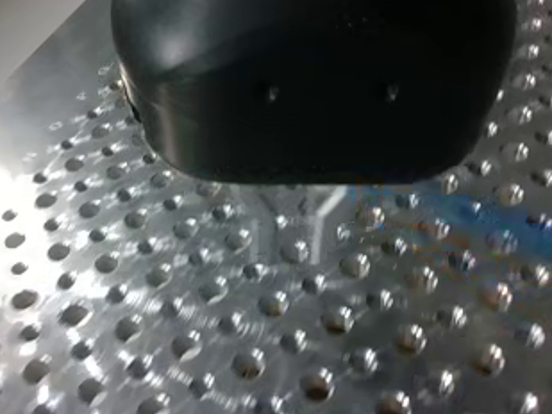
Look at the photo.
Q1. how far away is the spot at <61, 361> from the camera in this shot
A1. Depth: 16.0 centimetres.

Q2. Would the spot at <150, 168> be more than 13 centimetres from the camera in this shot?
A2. yes

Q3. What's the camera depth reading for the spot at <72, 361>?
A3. The camera is 16.0 centimetres from the spot at <72, 361>.

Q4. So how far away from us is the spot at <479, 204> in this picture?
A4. The camera is 18.1 centimetres from the spot at <479, 204>.

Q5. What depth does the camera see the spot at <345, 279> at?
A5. It's about 16.8 centimetres away.

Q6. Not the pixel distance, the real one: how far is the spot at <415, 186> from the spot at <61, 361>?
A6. Roughly 12.8 centimetres.

